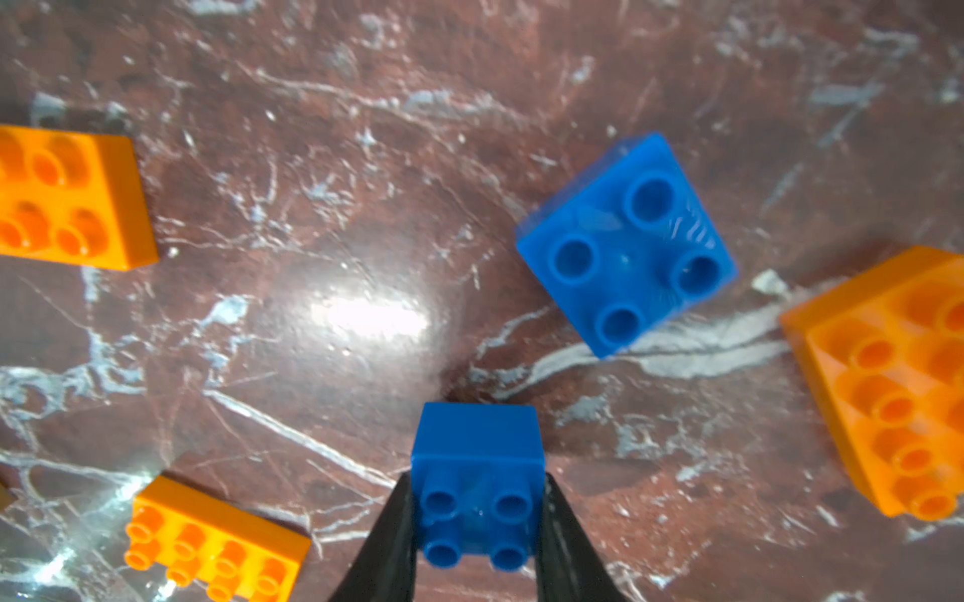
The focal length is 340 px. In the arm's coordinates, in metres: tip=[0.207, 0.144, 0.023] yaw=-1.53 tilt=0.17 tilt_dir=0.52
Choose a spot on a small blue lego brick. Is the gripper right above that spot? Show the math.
Small blue lego brick: at (476, 443)
Spot straight below the gripper: (476, 488)
Offset right in the picture ≈ 0.000 m
Offset up in the picture ≈ 0.019 m
Picture right, in the arm's axes = (cos(yaw), sin(yaw)) = (cos(-1.53), sin(-1.53)) = (0.041, -0.999)
Picture up, in the arm's axes = (-sin(yaw), cos(yaw)) = (0.999, 0.041)
Move = offset right × picture right + offset up × picture up = 0.000 × (0.041, -0.999) + 0.019 × (0.999, 0.041) = (0.019, 0.001) m
New position = tip + move = (0.207, 0.144) + (0.019, 0.001) = (0.226, 0.145) m
Length of the move = √(0.019² + 0.001²) = 0.019 m
Lined up (within 0.02 m)? 0.019 < 0.02, so yes
